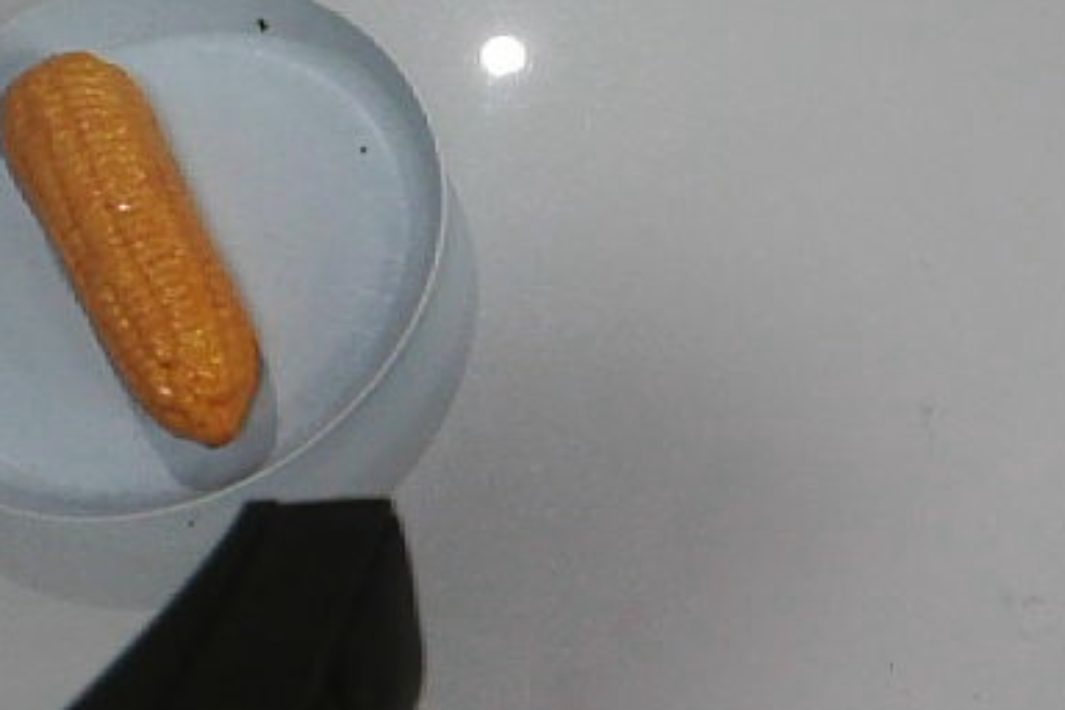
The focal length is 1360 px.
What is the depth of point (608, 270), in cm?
43.8
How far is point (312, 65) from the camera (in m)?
0.466
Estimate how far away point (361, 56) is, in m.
0.457
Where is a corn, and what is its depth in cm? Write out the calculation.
Location: (84, 145)
Opposite edges: (42, 62), (231, 439)
Apparent size = sqrt((231 - 42)^2 + (439 - 62)^2) = 422 px
Actual size: about 13.0 cm
Distance from the camera = focal length * actual size / apparent size = 1360 * 13.0 / 422 = 41.9 cm
